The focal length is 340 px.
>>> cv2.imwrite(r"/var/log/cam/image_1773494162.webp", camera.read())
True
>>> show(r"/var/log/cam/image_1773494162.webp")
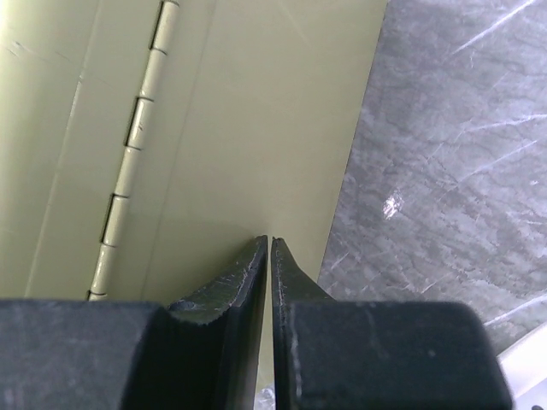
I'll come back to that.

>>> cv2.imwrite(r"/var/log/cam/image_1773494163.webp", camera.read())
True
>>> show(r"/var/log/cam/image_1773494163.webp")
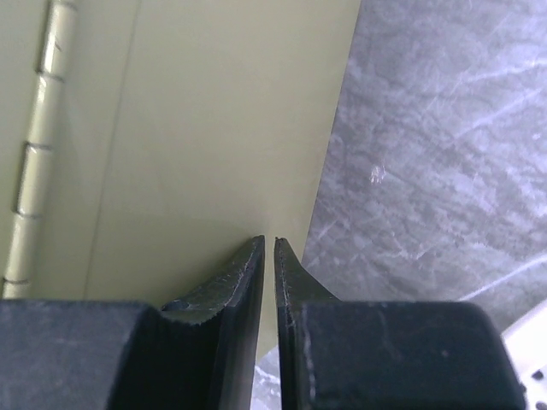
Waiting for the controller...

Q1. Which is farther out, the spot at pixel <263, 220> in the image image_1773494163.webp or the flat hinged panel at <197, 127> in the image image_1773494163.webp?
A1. The spot at pixel <263, 220> in the image image_1773494163.webp.

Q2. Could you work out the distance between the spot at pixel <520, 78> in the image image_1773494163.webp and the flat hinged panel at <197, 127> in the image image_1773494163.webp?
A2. 6.9 inches.

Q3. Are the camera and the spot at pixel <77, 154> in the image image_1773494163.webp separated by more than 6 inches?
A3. No.

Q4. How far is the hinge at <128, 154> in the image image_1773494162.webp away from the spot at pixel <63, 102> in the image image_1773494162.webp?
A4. 0.7 inches.

